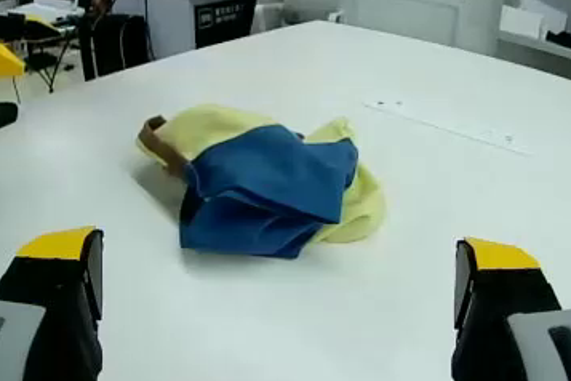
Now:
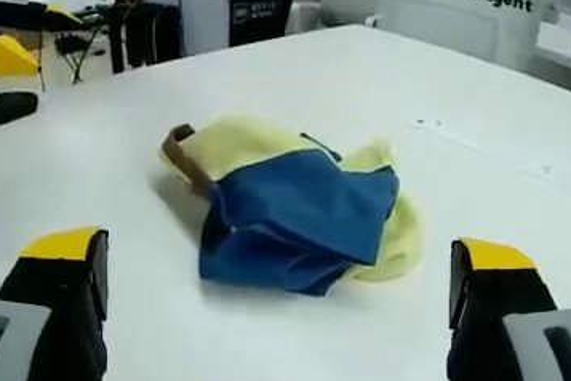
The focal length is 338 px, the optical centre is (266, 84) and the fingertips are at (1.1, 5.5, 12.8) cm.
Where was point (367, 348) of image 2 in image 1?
[340, 303]
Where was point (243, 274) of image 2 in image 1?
[219, 239]
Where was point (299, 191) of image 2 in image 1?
[265, 160]
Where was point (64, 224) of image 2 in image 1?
[56, 224]
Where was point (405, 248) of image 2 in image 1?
[368, 210]
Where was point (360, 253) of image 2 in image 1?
[325, 212]
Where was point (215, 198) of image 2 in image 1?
[191, 177]
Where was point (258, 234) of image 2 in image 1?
[229, 199]
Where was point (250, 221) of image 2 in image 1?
[221, 189]
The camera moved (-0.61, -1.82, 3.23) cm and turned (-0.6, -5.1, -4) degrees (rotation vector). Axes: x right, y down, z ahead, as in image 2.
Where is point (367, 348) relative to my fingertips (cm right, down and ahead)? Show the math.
Same point in image 1: (340, 303)
Lens distortion: too large to triangulate
Estimated depth ≈ 17.4 cm
Right of the camera ≈ 7.0 cm
Down from the camera ≈ 18.3 cm
Offset = (right, down, depth) - fingertips = (7.0, 18.3, 17.4) - (1.1, 5.5, 12.8) = (5.9, 12.8, 4.6) cm
Would the fingertips close on that exact spot? no
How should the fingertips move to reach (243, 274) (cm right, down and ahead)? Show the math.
Same point in image 1: (219, 239)
Lens distortion: too large to triangulate
Estimated depth ≈ 21.0 cm
Right of the camera ≈ -1.6 cm
Down from the camera ≈ 13.3 cm
Offset = (right, down, depth) - fingertips = (-1.6, 13.3, 21.0) - (1.1, 5.5, 12.8) = (-2.7, 7.8, 8.2) cm
Would the fingertips close on that exact spot? no
